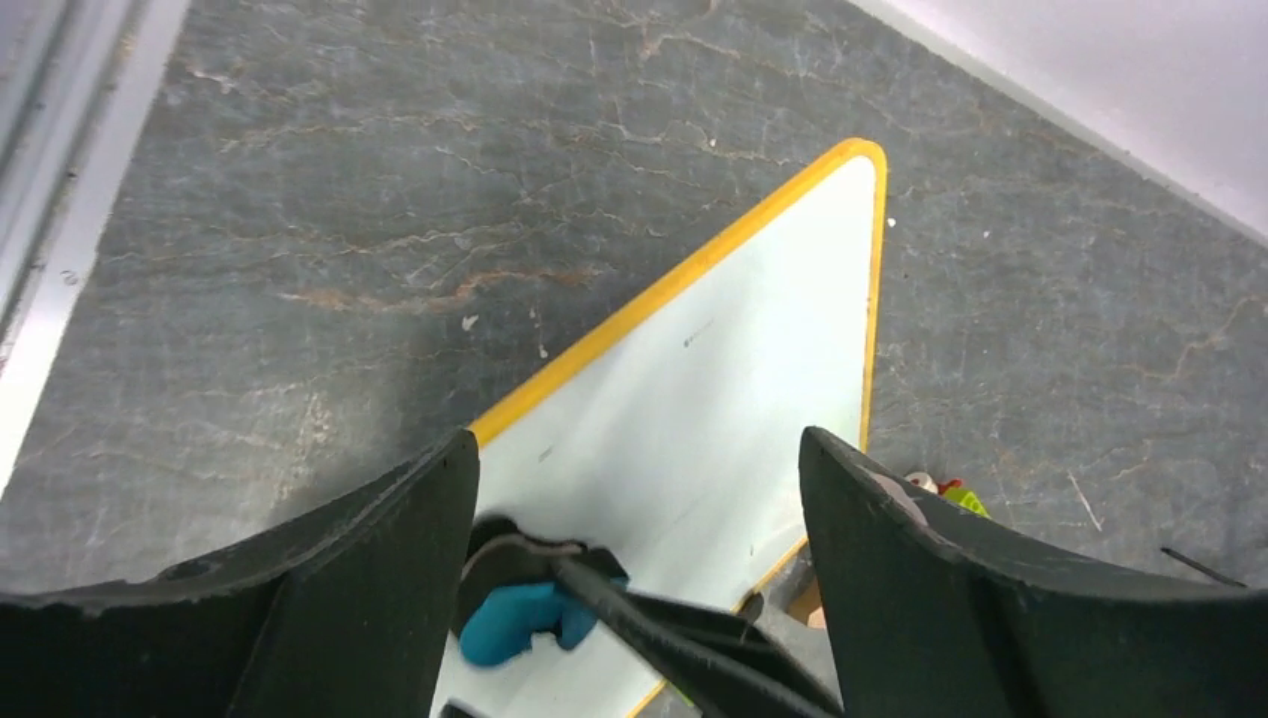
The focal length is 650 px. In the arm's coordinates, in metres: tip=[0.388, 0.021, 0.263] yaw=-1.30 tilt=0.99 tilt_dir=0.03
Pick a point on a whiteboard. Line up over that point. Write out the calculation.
Whiteboard: pixel (719, 376)
Spot straight below the gripper: (568, 432)
Error right in the image ≈ 0.067 m
Error up in the image ≈ 0.020 m
Image right, in the arm's axes = (cos(yaw), sin(yaw)) = (cos(-1.30), sin(-1.30)) = (0.267, -0.964)
Image up, in the arm's axes = (-sin(yaw), cos(yaw)) = (0.964, 0.267)
Move = error right × image right + error up × image up = 0.067 × (0.267, -0.964) + 0.020 × (0.964, 0.267) = (0.037, -0.059) m
New position = tip + move = (0.388, 0.021) + (0.037, -0.059) = (0.425, -0.038) m
Distance to move = √(0.037² + (-0.059)²) = 0.070 m
Lined up before the move (within 0.02 m)? 0.070 ≥ 0.02, so no
